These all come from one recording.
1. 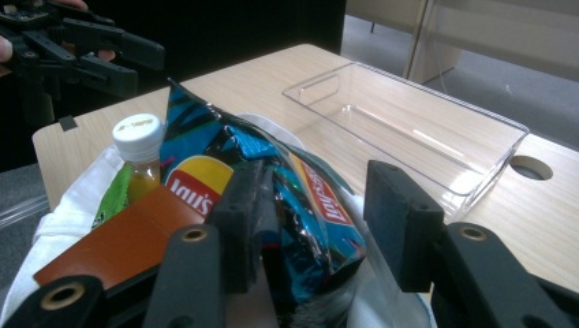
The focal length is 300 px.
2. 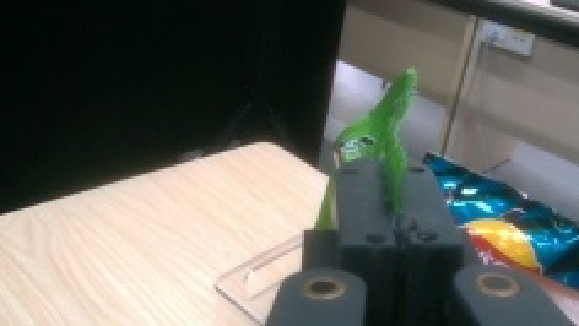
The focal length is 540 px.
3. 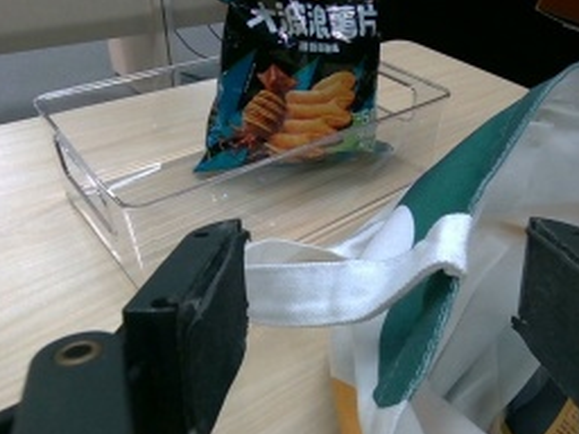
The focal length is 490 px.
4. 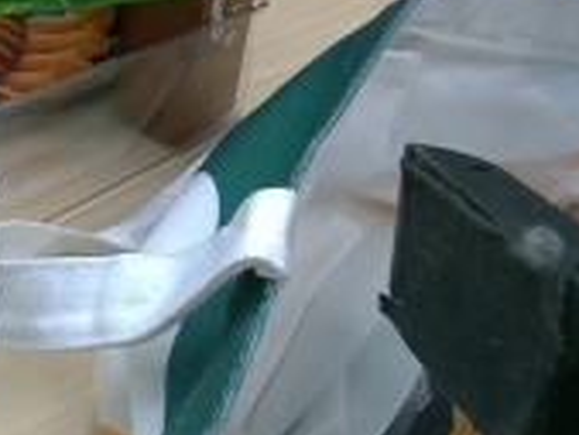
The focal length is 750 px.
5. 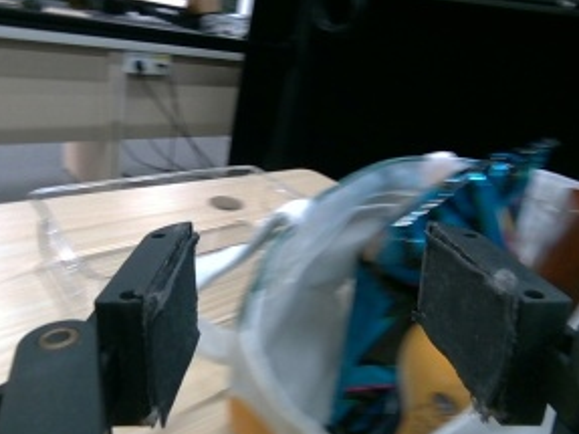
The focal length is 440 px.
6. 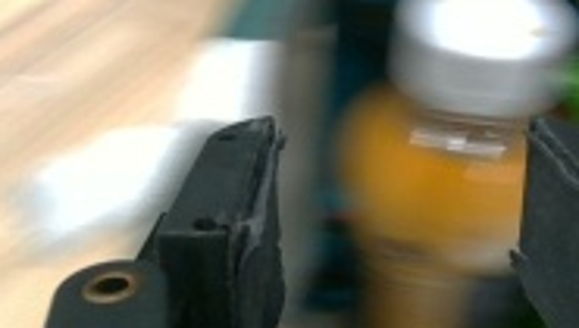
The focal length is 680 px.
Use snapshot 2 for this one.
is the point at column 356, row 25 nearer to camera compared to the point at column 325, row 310 no
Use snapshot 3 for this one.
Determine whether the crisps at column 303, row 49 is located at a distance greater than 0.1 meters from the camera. yes
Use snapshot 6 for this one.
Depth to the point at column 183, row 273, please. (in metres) 0.074 meters.
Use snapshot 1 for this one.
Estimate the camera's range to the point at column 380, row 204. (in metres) It's 0.089 meters away.
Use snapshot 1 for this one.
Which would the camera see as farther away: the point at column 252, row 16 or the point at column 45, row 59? The point at column 252, row 16, I'd say.
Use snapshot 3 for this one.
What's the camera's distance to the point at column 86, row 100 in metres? 0.380 meters or so.
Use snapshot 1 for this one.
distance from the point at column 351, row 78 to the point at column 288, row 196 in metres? Somewhere around 0.431 meters.
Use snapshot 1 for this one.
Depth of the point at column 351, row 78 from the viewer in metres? Looks like 0.485 meters.
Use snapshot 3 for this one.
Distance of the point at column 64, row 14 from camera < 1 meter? no
